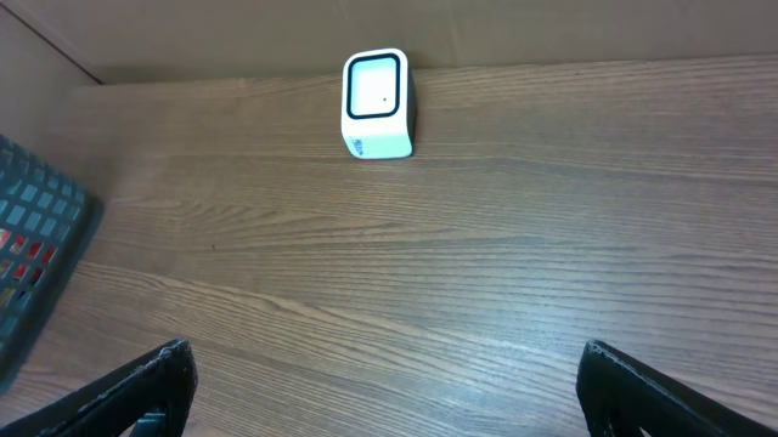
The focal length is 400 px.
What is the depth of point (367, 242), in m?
0.507
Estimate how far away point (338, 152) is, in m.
0.582
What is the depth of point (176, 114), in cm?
73.5
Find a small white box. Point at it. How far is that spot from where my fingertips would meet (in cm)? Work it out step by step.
Where the fingertips would meet: at (384, 361), depth ≈ 9.5 cm
Small white box: at (379, 96), depth ≈ 50.4 cm
Forward = object depth - fingertip depth = 50.4 - 9.5 = 40.9 cm
Right of the fingertips ≈ -0.7 cm
Down from the fingertips ≈ -18.9 cm
Straight-line distance = √(forward² + right² + down²) = √(40.9² + (-0.7)² + (-18.9)²) = 45.1 cm
